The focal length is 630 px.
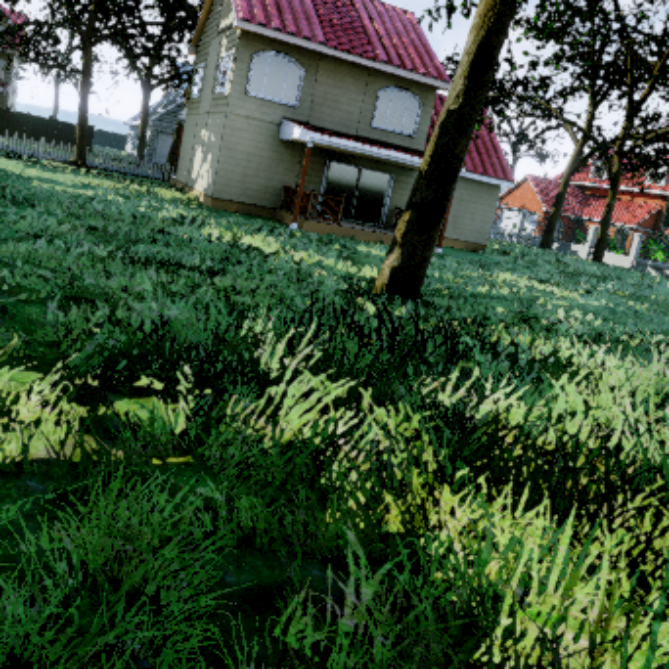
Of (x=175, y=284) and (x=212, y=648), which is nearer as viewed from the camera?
(x=212, y=648)

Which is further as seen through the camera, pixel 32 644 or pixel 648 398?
pixel 648 398

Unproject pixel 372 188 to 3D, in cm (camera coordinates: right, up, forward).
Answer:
(147, 580, 2416)

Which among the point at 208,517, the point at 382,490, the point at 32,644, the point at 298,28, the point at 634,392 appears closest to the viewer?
the point at 32,644

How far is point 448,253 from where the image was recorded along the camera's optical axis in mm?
23960

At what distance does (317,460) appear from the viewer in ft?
13.2

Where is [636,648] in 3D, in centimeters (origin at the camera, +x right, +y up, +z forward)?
(116, -119, 252)

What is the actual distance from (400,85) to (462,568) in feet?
74.9

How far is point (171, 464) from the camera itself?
3754mm

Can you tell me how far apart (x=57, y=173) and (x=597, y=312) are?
18856 millimetres

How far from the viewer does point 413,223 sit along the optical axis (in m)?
10.6

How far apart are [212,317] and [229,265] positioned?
395 centimetres

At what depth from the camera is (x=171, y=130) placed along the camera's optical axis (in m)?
46.2

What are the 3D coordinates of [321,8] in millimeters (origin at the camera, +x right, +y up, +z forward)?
(-499, 12356, 22714)

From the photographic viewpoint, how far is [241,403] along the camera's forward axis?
448cm

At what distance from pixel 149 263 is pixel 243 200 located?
1385cm

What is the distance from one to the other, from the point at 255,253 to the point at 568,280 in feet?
43.3

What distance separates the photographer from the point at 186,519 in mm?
3157

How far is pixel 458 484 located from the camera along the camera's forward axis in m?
4.16

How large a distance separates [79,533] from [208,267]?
7.29 metres

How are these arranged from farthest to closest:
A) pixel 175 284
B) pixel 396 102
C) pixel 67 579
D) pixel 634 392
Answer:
pixel 396 102 > pixel 175 284 > pixel 634 392 > pixel 67 579

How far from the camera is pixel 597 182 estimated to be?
177 feet

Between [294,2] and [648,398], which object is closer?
[648,398]
